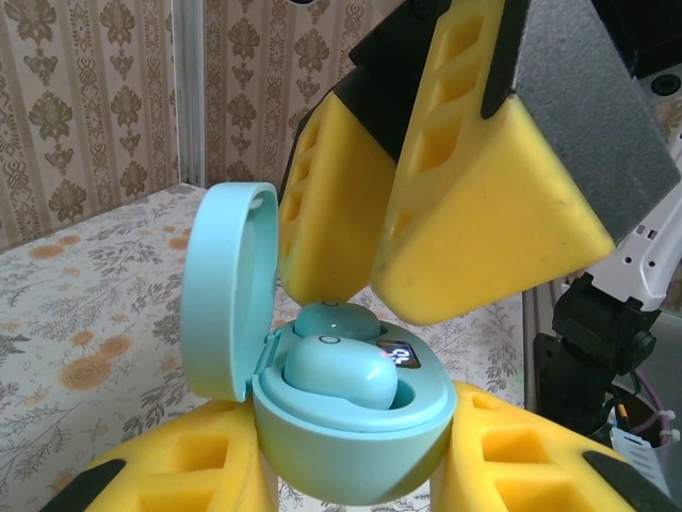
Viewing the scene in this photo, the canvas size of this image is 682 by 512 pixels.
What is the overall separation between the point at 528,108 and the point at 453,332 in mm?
531

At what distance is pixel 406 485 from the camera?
70 millimetres

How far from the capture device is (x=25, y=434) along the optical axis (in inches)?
13.75

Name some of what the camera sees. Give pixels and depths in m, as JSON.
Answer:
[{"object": "teal charging case", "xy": [357, 437], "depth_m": 0.062}]

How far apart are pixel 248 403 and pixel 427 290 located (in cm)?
3.9

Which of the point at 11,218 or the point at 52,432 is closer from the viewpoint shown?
the point at 52,432

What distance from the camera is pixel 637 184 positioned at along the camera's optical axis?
0.076m

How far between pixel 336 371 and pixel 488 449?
29 millimetres

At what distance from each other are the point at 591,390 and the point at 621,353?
0.063m

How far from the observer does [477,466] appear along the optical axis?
0.060 metres

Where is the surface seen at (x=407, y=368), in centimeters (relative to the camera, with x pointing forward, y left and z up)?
(8.0, -1.2, -2.2)

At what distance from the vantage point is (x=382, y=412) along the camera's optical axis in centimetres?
6.6

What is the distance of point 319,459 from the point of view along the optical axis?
6.5 centimetres

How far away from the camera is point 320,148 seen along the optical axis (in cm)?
12.0

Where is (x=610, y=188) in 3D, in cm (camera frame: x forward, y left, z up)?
(7.1, -4.6, 1.2)

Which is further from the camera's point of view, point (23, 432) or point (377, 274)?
point (23, 432)

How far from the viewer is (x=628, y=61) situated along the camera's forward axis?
96 mm

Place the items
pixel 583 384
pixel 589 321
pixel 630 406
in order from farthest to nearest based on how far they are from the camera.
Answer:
pixel 630 406
pixel 583 384
pixel 589 321
